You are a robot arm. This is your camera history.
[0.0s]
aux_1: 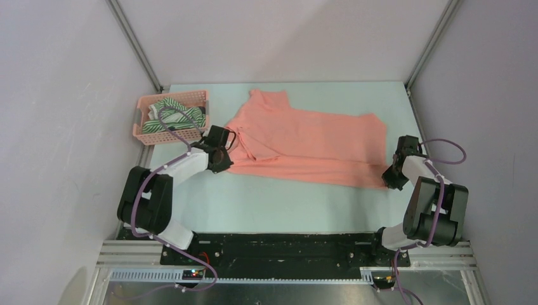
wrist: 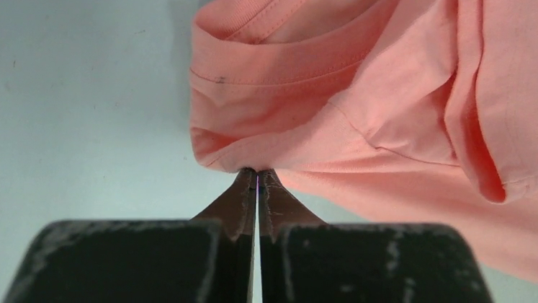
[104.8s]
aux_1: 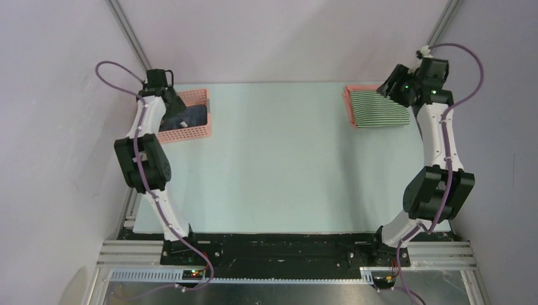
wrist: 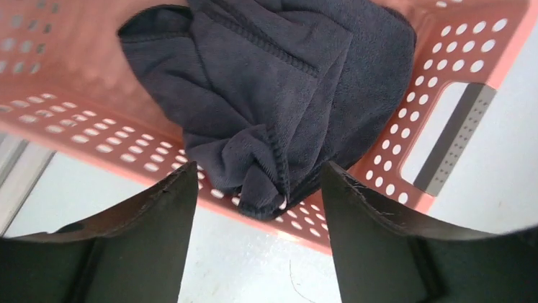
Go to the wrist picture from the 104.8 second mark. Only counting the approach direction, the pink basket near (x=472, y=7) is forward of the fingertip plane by 0.13 meters.
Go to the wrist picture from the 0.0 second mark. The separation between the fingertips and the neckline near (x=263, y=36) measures 0.06 meters.
